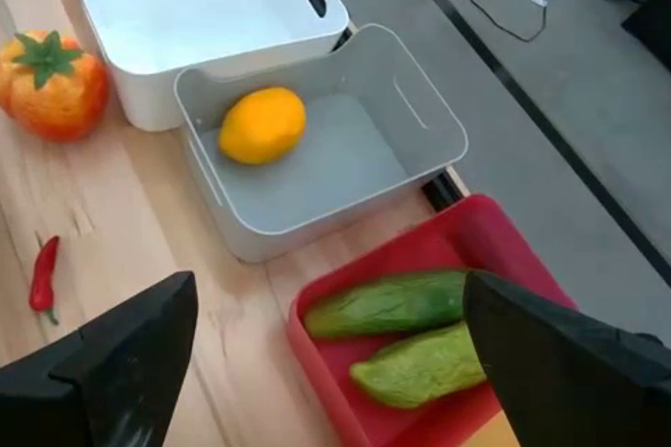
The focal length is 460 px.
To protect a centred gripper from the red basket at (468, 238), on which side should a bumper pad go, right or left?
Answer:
right
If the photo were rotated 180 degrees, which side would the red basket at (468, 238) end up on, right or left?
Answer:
left
